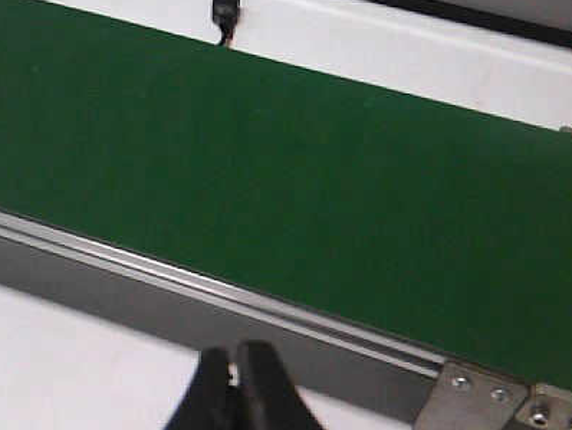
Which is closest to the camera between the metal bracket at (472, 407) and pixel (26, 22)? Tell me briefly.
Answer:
The metal bracket at (472, 407) is closest.
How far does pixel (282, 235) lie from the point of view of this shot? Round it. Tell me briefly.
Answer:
The camera is 32 centimetres from pixel (282, 235).
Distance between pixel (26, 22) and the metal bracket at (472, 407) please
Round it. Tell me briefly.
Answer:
Somewhere around 31 centimetres.
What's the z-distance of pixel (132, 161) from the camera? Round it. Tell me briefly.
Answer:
34 centimetres, roughly.
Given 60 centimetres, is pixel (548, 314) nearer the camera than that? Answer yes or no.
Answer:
yes
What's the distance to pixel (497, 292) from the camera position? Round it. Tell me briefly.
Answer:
Its depth is about 31 centimetres.
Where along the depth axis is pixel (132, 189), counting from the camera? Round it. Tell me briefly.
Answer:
It's 33 centimetres away.
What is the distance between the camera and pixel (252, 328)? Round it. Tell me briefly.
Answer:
Roughly 32 centimetres from the viewpoint.
